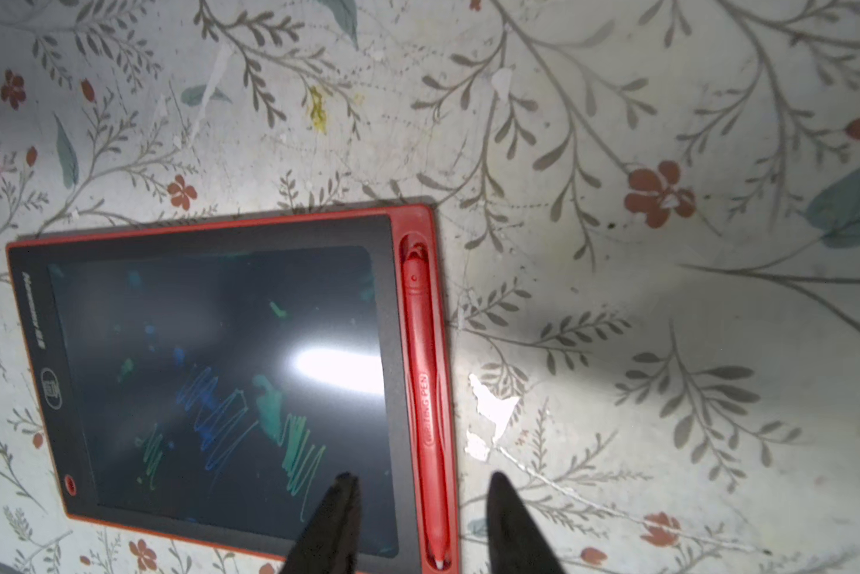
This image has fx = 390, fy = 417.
What lateral correction lines the TCP up with the stylus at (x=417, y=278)?
Answer: left 0.4 centimetres
Could you work out how far sideways the hand must move to line up with the tablet at (x=238, y=352)?
[A] right 8.0 centimetres [B] left 8.0 centimetres
Answer: B
